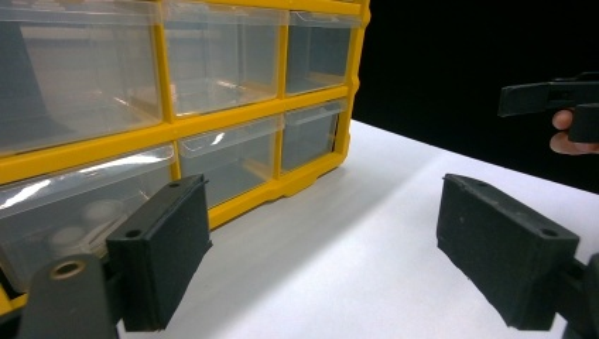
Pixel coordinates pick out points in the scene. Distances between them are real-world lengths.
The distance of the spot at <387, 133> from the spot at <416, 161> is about 13 centimetres.
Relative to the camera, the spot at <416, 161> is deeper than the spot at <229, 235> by 19 centimetres.
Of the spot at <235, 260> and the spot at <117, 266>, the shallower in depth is the spot at <117, 266>.
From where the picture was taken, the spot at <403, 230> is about 33 centimetres away.
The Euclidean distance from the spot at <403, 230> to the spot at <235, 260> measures 18 centimetres.
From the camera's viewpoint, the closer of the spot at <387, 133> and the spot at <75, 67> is the spot at <75, 67>.
